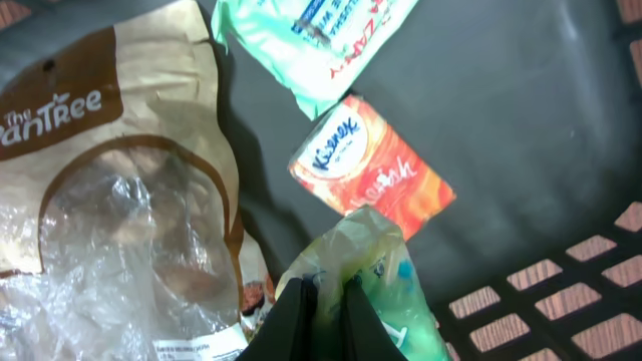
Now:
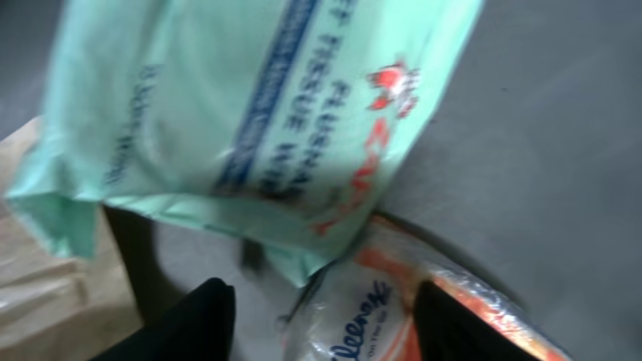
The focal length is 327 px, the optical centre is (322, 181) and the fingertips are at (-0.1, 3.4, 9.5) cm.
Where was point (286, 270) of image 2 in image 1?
[306, 110]
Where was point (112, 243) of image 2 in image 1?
[216, 70]
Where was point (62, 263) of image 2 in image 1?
[191, 70]
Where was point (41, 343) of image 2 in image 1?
[174, 106]
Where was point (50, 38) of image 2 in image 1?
out of view
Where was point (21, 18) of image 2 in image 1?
out of view
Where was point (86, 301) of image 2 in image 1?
[197, 96]
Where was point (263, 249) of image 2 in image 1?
[295, 97]
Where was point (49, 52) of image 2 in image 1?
out of view
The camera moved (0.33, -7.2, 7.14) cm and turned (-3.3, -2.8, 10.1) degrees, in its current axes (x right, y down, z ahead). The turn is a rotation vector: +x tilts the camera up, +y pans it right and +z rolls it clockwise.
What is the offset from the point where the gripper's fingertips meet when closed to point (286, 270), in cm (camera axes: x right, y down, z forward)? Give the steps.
Same point in image 1: (306, 110)
Lens distortion: small
Corrected for the turn = (306, 110) rotated by (3.3, 2.8, -10.1) degrees = (308, 93)
Disparity in y = 93 - 270 = -177 px
Pixels from centre = 93 - 181 = -88 px
Depth = (focal length * move down - pixels from centre * move ahead) / disparity = (327 * (-7.2) - (-88) * 7.14) / (-177) = (-2354.4 - (-628.32)) / (-177) = -1726.08 / (-177) = 9.8 cm
Right of the camera = (x - centre x) * depth / focal length = (286 - 322) * 9.8 / 327 = -1.1 cm
Down from the camera = (y - centre y) * depth / focal length = (270 - 181) * 9.8 / 327 = 2.7 cm
From the fingertips = (right, down, depth) - fingertips = (-1.1, 2.7, 9.8) - (-0.1, 3.4, 9.5) = (-1.0, -0.7, 0.3) cm
If I closed now, would that point be between the fingertips? yes
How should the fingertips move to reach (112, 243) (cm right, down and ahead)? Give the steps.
Same point in image 1: (216, 70)
Lens distortion: small
Corrected for the turn = (216, 70) rotated by (3.3, 2.8, -10.1) degrees = (212, 70)
Disparity in y = 70 - 243 = -173 px
Pixels from centre = 70 - 181 = -111 px
Depth = (focal length * move down - pixels from centre * move ahead) / disparity = (327 * (-7.2) - (-111) * 7.14) / (-173) = (-2354.4 - (-792.54)) / (-173) = -1561.86 / (-173) = 9.0 cm
Right of the camera = (x - centre x) * depth / focal length = (112 - 322) * 9.0 / 327 = -5.8 cm
Down from the camera = (y - centre y) * depth / focal length = (243 - 181) * 9.0 / 327 = 1.7 cm
From the fingertips = (right, down, depth) - fingertips = (-5.8, 1.7, 9.0) - (-0.1, 3.4, 9.5) = (-5.7, -1.7, -0.5) cm
If I closed now, would that point be between the fingertips? no
